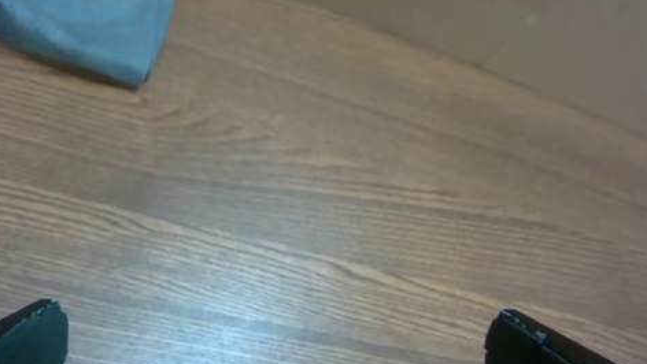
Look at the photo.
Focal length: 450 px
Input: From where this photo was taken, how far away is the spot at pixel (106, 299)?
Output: That's 32.7 centimetres.
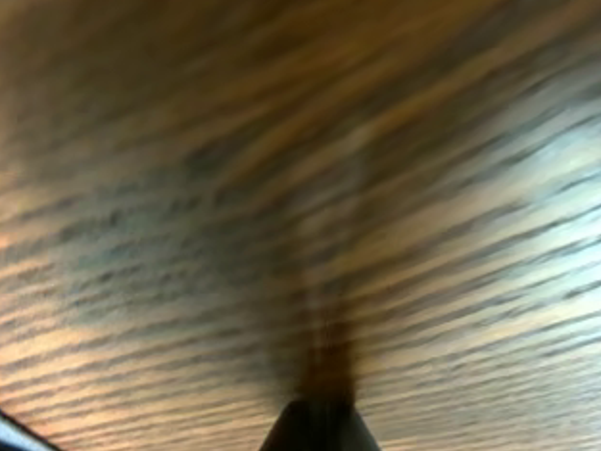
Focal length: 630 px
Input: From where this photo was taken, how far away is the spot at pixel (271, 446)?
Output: That's 7.7 centimetres.
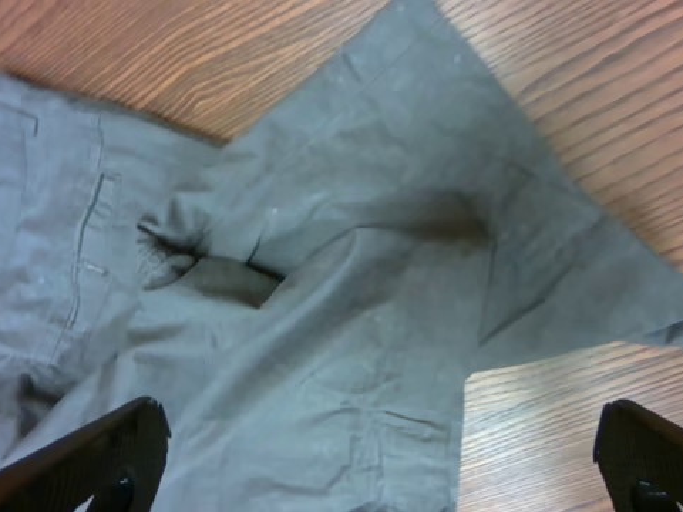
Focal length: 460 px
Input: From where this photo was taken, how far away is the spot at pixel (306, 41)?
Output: That's 27.9 centimetres.
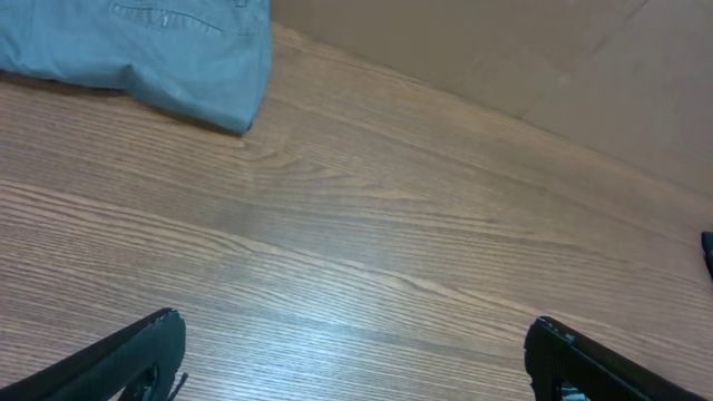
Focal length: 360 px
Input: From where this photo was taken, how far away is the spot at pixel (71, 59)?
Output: That's 35.9 centimetres.
